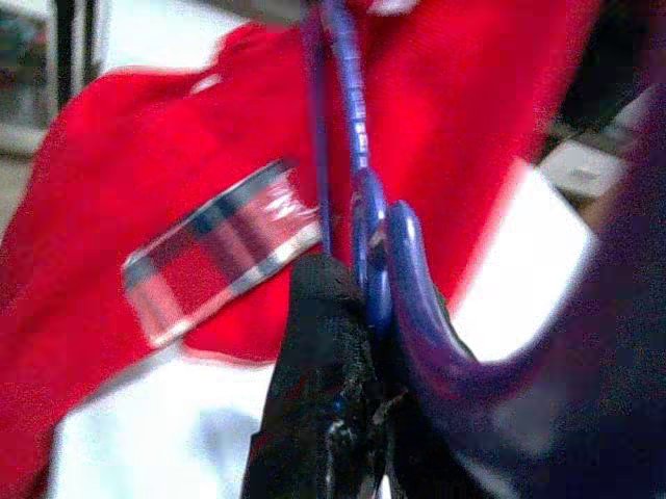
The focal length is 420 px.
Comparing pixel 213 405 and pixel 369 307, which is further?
pixel 213 405

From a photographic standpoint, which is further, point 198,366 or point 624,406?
point 198,366

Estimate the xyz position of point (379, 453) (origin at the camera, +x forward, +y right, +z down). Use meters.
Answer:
(0.063, 0.007, 0.031)

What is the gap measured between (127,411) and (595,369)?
221 mm

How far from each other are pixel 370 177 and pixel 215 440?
7.03 inches

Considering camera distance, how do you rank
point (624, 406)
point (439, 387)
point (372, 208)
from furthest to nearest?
1. point (372, 208)
2. point (439, 387)
3. point (624, 406)

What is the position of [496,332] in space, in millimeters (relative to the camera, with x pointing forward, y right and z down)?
(390, 155, 79)

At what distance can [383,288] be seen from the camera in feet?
0.258

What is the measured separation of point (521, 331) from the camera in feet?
1.343

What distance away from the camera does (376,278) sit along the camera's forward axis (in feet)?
0.263

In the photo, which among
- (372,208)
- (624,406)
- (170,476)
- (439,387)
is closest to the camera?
(624,406)

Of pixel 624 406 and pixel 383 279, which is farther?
pixel 383 279

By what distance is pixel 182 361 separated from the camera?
0.776 feet

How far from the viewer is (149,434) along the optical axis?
20.8 cm

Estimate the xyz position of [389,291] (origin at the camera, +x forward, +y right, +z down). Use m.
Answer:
(0.078, 0.011, 0.008)

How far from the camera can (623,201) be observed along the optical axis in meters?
0.043

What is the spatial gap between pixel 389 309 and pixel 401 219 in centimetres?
1.7

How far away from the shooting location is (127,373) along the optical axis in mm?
220

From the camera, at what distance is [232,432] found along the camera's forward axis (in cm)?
22.4

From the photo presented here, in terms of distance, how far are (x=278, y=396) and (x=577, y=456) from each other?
37 mm

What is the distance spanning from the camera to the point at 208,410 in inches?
8.93
